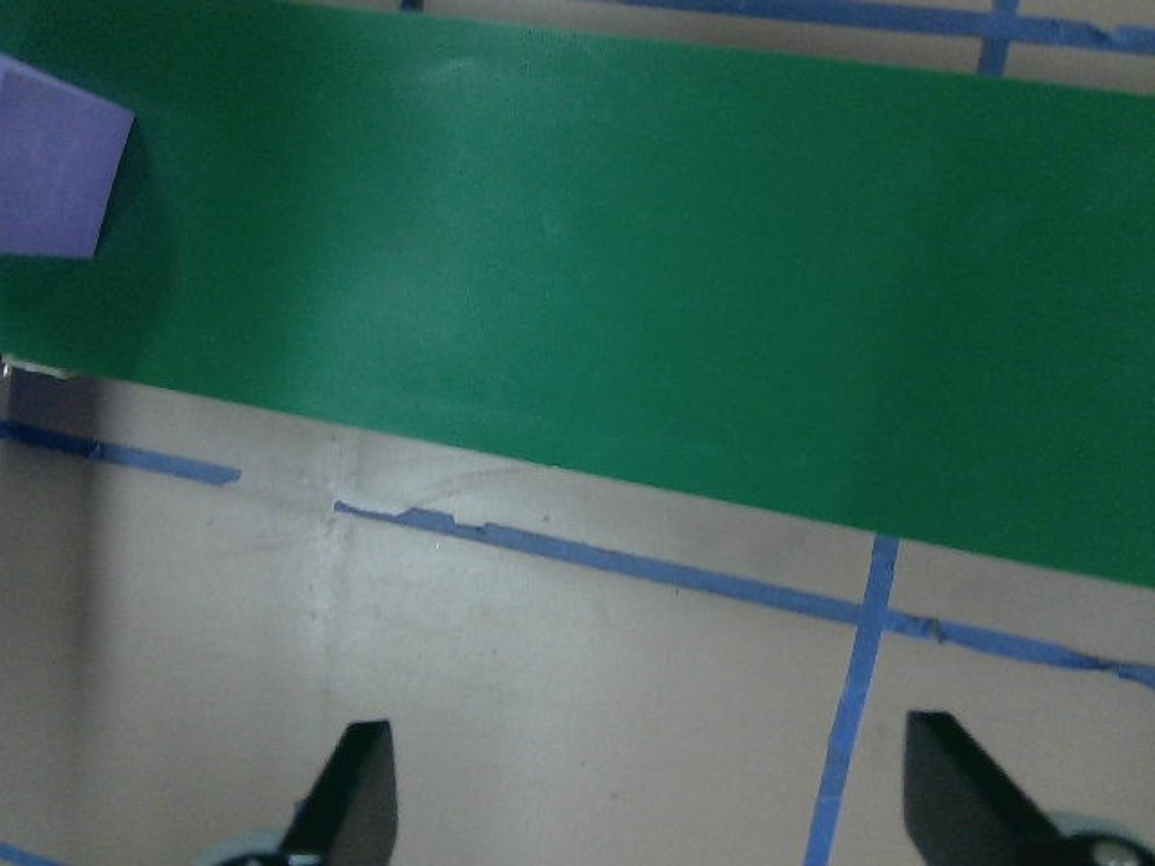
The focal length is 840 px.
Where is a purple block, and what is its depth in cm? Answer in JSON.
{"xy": [62, 134], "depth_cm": 30.3}
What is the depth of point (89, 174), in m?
0.319
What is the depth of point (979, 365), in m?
0.275
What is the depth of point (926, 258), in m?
0.276
